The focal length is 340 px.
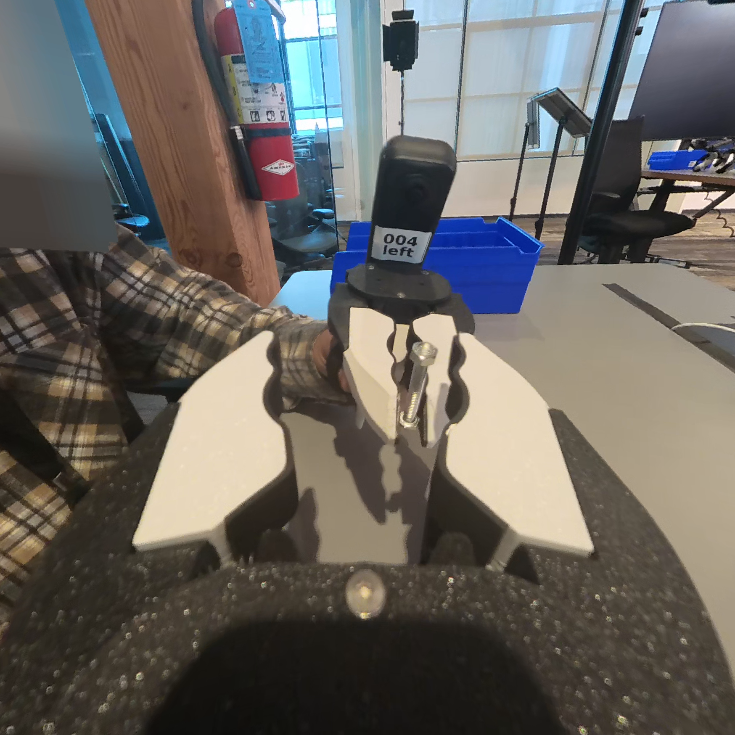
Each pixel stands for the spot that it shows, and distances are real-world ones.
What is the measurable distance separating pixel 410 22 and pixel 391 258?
11.116 ft

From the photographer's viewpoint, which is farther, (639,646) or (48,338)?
(48,338)

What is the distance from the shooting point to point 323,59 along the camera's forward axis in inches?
140.84

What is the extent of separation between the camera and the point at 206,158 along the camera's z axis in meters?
0.631

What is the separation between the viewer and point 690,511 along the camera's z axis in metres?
0.236

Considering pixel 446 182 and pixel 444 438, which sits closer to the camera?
pixel 444 438

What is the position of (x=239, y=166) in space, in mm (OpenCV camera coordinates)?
(-260, -410, 676)

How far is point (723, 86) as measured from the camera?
2852mm

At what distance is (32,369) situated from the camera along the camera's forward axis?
28.6 cm

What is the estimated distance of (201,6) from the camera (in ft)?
1.715

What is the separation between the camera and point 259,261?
31.43 inches

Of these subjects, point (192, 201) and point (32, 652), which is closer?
point (32, 652)

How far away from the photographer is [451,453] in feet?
0.252

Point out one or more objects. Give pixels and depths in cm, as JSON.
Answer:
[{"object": "bin", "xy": [488, 261], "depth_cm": 45.4}]

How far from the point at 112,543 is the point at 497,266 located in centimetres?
48.6

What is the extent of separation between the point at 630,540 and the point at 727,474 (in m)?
0.305

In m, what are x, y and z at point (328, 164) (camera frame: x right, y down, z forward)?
(-0.361, -1.876, 3.059)
